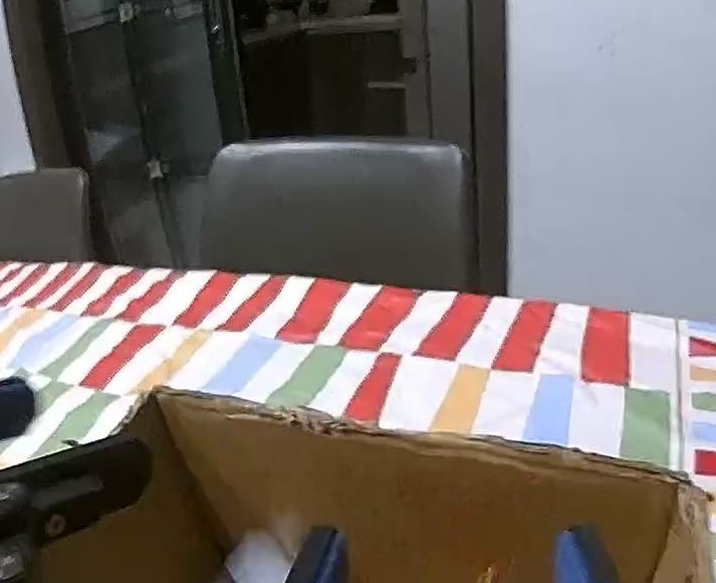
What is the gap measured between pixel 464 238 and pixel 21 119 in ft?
5.861

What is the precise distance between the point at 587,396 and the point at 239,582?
0.972ft

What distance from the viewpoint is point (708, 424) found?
15.62 inches

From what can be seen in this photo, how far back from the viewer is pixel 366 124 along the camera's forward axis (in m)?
3.507

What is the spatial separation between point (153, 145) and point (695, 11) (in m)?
1.518

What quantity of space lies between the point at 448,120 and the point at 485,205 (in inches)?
10.34

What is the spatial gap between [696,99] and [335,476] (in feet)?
3.750

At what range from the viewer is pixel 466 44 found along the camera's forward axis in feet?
4.232

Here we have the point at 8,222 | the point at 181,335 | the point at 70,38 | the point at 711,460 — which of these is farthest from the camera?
the point at 70,38

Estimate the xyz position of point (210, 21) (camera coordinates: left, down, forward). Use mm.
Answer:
(405, -714, 1499)

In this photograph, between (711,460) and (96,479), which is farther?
(711,460)

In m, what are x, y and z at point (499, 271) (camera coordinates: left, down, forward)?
(-0.331, -0.049, 1.433)

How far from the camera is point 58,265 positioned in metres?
0.822

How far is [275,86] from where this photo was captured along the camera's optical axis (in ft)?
11.095

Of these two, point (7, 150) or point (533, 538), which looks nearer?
point (533, 538)

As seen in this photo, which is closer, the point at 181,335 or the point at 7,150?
the point at 181,335

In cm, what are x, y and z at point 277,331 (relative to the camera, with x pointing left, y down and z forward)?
(7.6, 3.6, 58.4)

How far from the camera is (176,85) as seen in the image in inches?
66.22

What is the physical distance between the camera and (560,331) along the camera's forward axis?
0.529 metres

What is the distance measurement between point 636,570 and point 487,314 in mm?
368

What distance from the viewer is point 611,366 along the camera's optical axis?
47.4 cm

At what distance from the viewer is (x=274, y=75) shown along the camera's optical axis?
336.2cm

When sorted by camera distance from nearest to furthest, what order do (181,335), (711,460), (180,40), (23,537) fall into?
(23,537), (711,460), (181,335), (180,40)
